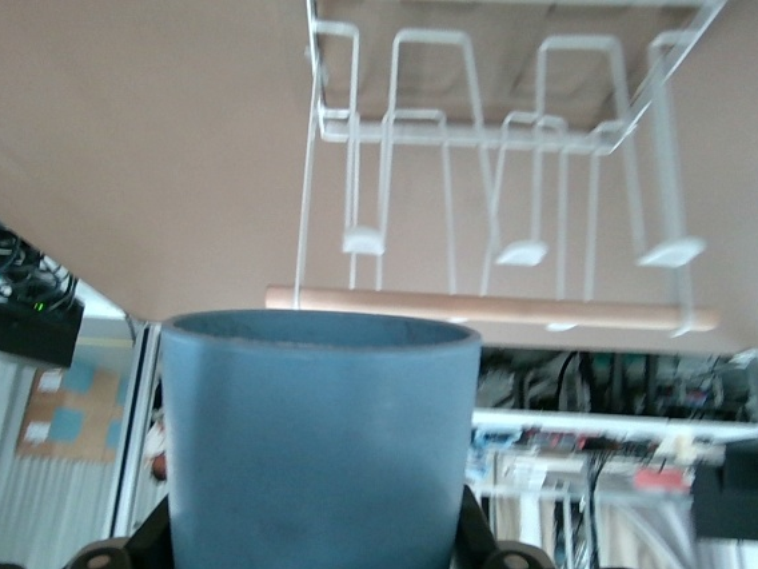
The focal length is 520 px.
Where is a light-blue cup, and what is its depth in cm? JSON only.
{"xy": [320, 424], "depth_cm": 8.9}
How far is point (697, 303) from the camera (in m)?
0.716
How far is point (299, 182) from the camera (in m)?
0.495
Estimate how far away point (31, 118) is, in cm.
42.5
